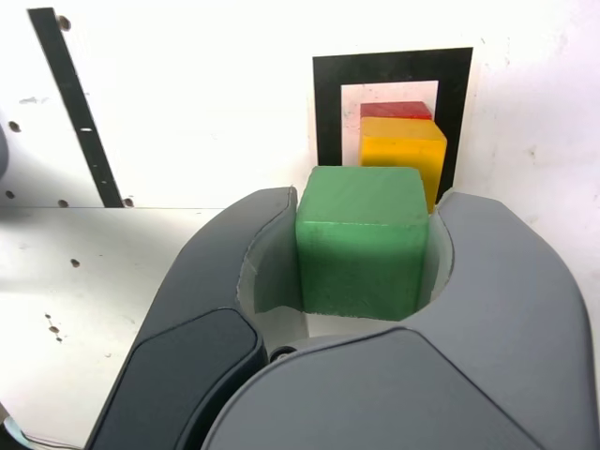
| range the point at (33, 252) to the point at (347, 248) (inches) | 15 |
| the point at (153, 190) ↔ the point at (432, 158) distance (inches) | 9 |
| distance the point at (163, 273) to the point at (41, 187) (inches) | 5 |
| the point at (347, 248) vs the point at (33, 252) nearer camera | point at (347, 248) |
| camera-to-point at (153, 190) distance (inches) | 12 |
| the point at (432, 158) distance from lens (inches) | 7 |
